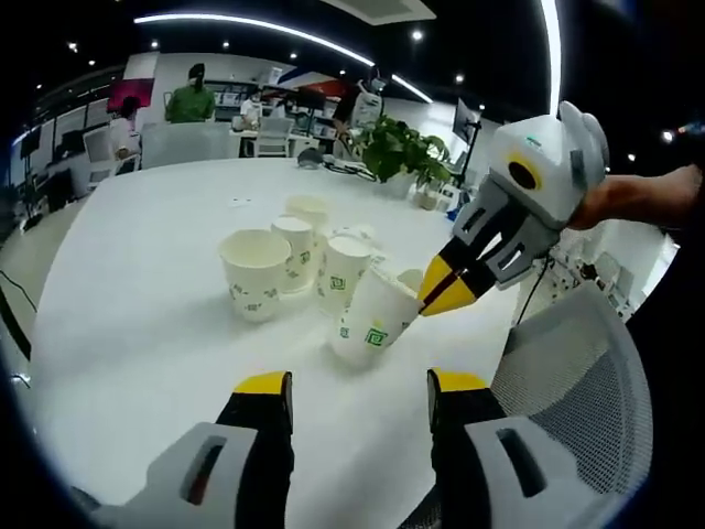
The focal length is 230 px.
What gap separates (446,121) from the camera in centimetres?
432.4

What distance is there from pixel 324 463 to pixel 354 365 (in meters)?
0.107

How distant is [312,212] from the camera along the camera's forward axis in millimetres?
324

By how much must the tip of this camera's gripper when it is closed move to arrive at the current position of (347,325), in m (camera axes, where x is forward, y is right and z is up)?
(0.079, -0.007, -0.003)

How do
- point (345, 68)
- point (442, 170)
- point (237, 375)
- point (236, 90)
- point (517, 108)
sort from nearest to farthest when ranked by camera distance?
1. point (237, 375)
2. point (442, 170)
3. point (517, 108)
4. point (236, 90)
5. point (345, 68)

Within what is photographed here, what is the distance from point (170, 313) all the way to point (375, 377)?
0.245 m

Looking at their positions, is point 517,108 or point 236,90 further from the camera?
point 236,90

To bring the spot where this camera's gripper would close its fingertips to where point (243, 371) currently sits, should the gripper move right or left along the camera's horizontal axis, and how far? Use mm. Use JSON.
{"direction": "left", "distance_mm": 105}

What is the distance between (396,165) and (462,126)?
158.2cm

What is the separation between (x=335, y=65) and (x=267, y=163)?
201.63 inches

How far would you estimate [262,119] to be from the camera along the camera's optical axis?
2.350m

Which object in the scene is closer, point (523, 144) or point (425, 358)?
point (523, 144)

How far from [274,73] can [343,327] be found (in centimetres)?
595.0

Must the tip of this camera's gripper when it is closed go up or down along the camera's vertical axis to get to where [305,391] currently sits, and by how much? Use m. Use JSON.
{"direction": "down", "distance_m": 0.066}

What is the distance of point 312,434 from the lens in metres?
0.154

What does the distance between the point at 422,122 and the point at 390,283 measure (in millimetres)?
5779

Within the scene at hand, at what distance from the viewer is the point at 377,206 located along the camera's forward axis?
2.345 ft

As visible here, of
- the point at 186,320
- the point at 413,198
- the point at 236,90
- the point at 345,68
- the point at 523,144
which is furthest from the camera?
the point at 345,68

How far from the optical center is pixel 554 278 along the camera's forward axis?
3.109m

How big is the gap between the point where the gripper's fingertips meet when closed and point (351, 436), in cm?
10.3

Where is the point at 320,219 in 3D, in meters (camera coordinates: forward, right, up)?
(0.338, -0.056, 0.067)

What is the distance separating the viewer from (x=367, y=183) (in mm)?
980

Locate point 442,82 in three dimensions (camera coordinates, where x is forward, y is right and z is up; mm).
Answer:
(3564, 1779, 3868)

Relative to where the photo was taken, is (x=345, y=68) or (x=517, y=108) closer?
(x=517, y=108)

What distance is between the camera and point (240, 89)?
11.151 ft

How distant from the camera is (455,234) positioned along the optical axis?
18.4 cm

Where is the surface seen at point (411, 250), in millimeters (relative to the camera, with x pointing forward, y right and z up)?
(496, 115, 31)
